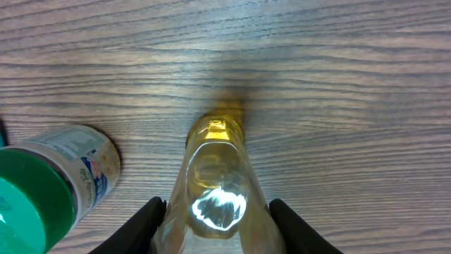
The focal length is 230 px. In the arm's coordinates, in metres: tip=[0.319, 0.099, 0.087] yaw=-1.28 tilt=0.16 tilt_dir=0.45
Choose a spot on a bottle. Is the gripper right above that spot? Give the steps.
Bottle: pixel (60, 168)
Going straight down, the gripper lands at: (222, 210)
Gap right in the image ≈ -0.099 m
Gap up in the image ≈ -0.002 m
Image right, in the arm's axes = (cos(yaw), sin(yaw)) = (cos(-1.28), sin(-1.28)) = (0.287, -0.958)
Image up, in the arm's axes = (-sin(yaw), cos(yaw)) = (0.958, 0.287)
Move = gap right × image right + gap up × image up = -0.099 × (0.287, -0.958) + (-0.002) × (0.958, 0.287) = (-0.030, 0.094) m
New position = tip + move = (0.319, 0.099) + (-0.030, 0.094) = (0.289, 0.193) m
Length of the move = √((-0.030)² + 0.094²) = 0.099 m
Lined up (within 0.02 m)? 0.099 ≥ 0.02, so no
